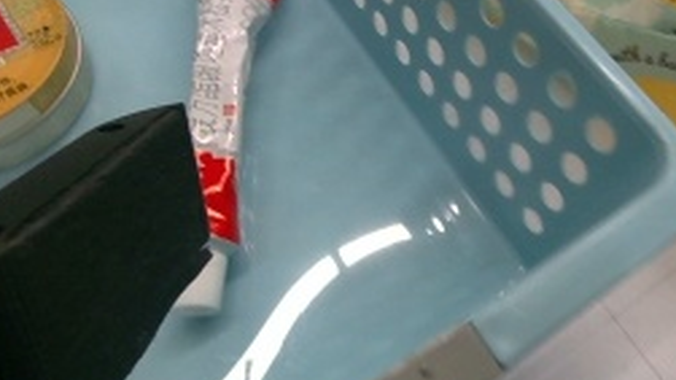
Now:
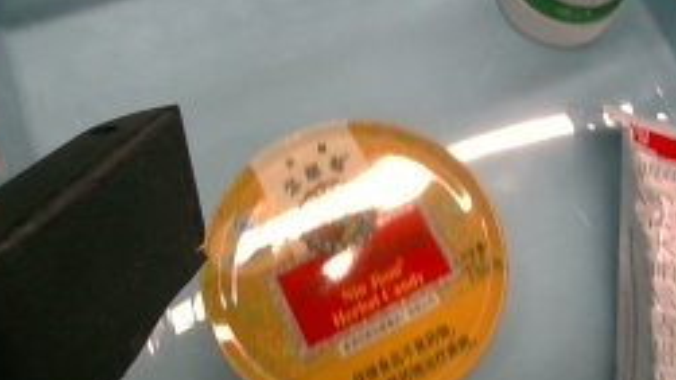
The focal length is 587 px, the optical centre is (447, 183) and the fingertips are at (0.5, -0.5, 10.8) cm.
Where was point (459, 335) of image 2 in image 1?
[18, 82]
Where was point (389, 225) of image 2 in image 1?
out of view
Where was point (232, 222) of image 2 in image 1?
out of view
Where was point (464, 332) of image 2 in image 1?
[23, 80]
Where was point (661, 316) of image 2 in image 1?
[201, 67]
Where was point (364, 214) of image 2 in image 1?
out of view
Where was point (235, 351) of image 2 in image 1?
out of view
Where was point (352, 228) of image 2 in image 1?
out of view
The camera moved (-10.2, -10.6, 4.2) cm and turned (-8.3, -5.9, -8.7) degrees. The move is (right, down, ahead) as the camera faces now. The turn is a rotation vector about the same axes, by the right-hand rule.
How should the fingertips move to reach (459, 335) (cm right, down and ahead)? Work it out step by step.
Match in image 1: (18, 82)
Lens distortion: small
Without the rotation = (18, 82) rotated by (8.3, 5.9, 8.7) degrees = (114, -57)
Disparity in y = -57 - 335 = -392 px
Pixels from centre = -57 - 183 = -240 px
Depth = (focal length * move down - pixels from centre * move ahead) / disparity = (587 * (-10.6) - (-240) * 4.2) / (-392) = (-6222.2 - (-1008)) / (-392) = -5214.2 / (-392) = 13.3 cm
Right of the camera = (x - centre x) * depth / focal length = (459 - 447) * 13.3 / 587 = 0.3 cm
Down from the camera = (y - centre y) * depth / focal length = (335 - 183) * 13.3 / 587 = 3.4 cm
From the fingertips = (right, down, depth) - fingertips = (0.3, 3.4, 13.3) - (0.5, -0.5, 10.8) = (-0.2, 3.9, 2.5) cm
Would the fingertips close on that exact spot? no
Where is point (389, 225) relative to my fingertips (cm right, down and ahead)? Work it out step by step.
Match in image 1: out of view, so can't triangulate
Depth ~ 13.7 cm
Right of the camera = (x - centre x) * depth / focal length = (389 - 447) * 13.7 / 587 = -1.4 cm
Down from the camera = (y - centre y) * depth / focal length = (225 - 183) * 13.7 / 587 = 1.0 cm
From the fingertips = (right, down, depth) - fingertips = (-1.4, 1.0, 13.7) - (0.5, -0.5, 10.8) = (-1.9, 1.5, 2.9) cm
Would the fingertips close on that exact spot? no
